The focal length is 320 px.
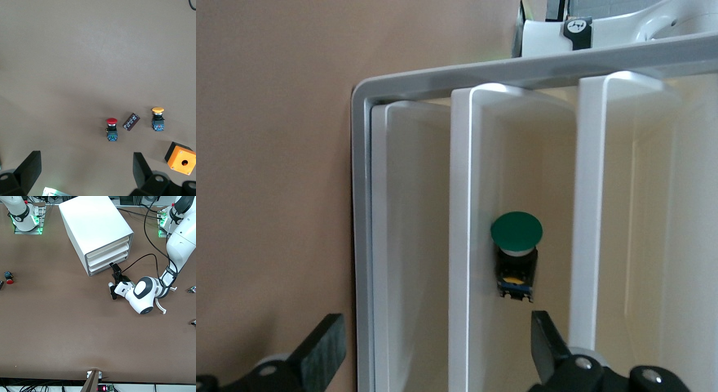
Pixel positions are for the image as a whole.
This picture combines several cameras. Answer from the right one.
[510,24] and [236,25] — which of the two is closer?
[236,25]

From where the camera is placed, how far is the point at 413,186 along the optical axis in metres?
0.237

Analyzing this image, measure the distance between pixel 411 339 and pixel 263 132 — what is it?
18.6cm

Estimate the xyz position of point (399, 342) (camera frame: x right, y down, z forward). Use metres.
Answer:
(-0.046, 0.110, 0.241)

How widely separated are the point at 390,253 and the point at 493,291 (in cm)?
8.3

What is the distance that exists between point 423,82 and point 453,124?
0.138 ft

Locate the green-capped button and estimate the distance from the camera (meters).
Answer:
(516, 253), 0.233 meters

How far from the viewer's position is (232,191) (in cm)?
14.6

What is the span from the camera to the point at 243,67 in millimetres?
148

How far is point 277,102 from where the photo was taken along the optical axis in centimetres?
16.5

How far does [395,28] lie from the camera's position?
0.258 m

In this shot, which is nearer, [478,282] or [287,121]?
[287,121]

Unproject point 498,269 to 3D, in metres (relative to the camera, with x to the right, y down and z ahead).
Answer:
(0.031, 0.056, 0.253)

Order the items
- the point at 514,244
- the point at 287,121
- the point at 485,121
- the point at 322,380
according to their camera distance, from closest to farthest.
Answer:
the point at 322,380, the point at 287,121, the point at 485,121, the point at 514,244

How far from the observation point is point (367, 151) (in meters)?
0.213

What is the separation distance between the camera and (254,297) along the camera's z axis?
0.159 m

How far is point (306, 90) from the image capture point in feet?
0.594

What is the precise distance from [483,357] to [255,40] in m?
0.232
